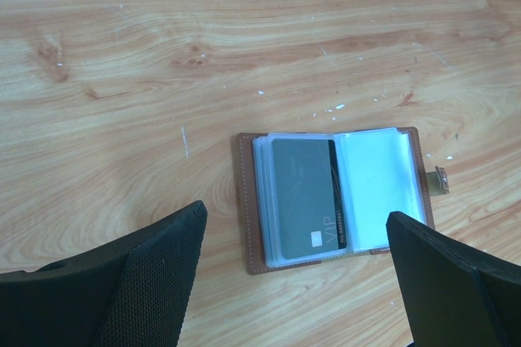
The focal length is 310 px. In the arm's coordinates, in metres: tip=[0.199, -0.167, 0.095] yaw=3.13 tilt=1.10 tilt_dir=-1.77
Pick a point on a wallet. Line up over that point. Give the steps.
Wallet: at (323, 182)
Spot straight below the gripper: (259, 222)
Error right in the image ≈ 0.047 m
Error up in the image ≈ 0.033 m
Image right, in the arm's axes = (cos(yaw), sin(yaw)) = (cos(3.13), sin(3.13)) = (-1.000, 0.012)
Image up, in the arm's axes = (-sin(yaw), cos(yaw)) = (-0.012, -1.000)
Move = error right × image right + error up × image up = 0.047 × (-1.000, 0.012) + 0.033 × (-0.012, -1.000) = (-0.047, -0.032) m
New position = tip + move = (0.199, -0.167) + (-0.047, -0.032) = (0.152, -0.199) m
Length of the move = √((-0.047)² + (-0.032)²) = 0.057 m
Lined up before the move (within 0.02 m)? 0.057 ≥ 0.02, so no
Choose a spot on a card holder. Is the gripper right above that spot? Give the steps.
Card holder: at (246, 173)
Spot straight below the gripper: (259, 222)
Error right in the image ≈ -0.010 m
Error up in the image ≈ 0.036 m
Image right, in the arm's axes = (cos(yaw), sin(yaw)) = (cos(3.13), sin(3.13)) = (-1.000, 0.012)
Image up, in the arm's axes = (-sin(yaw), cos(yaw)) = (-0.012, -1.000)
Move = error right × image right + error up × image up = -0.010 × (-1.000, 0.012) + 0.036 × (-0.012, -1.000) = (0.010, -0.036) m
New position = tip + move = (0.199, -0.167) + (0.010, -0.036) = (0.209, -0.203) m
Length of the move = √(0.010² + (-0.036)²) = 0.037 m
Lined up (within 0.02 m)? 0.037 ≥ 0.02, so no
